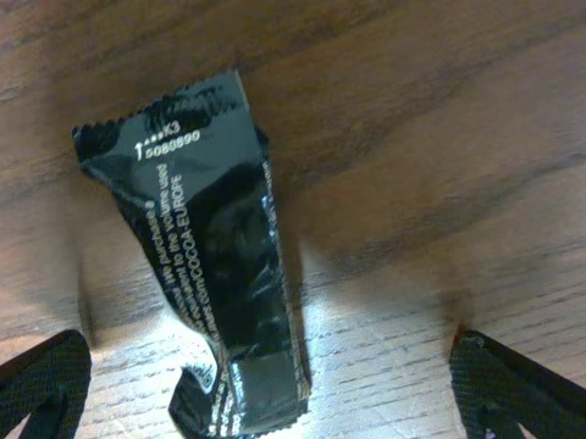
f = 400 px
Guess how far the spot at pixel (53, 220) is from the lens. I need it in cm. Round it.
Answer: About 9 cm.
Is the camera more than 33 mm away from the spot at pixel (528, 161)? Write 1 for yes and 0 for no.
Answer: 1
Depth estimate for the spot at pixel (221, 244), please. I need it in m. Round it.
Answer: About 0.07 m.
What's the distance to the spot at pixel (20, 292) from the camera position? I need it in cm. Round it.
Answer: About 9 cm.
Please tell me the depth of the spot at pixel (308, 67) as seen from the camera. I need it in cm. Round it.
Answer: About 8 cm.
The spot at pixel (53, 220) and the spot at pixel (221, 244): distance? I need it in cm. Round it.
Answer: About 5 cm.
